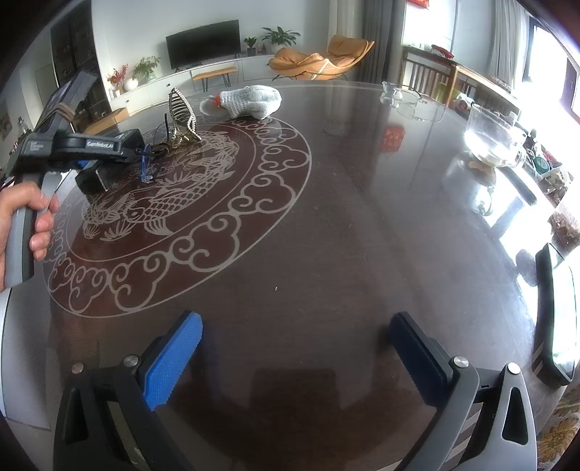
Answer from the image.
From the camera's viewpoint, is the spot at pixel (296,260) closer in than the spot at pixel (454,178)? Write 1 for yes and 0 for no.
1

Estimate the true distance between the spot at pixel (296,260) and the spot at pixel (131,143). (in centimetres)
about 27.1 cm

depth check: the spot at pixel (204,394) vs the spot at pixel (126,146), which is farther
the spot at pixel (126,146)

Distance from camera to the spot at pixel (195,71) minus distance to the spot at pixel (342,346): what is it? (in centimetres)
about 164.6 cm

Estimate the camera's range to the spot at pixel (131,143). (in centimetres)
about 21.2 cm

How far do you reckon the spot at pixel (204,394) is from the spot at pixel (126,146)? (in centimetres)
about 29.3 cm

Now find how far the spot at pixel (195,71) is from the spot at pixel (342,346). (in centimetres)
about 289.8 cm

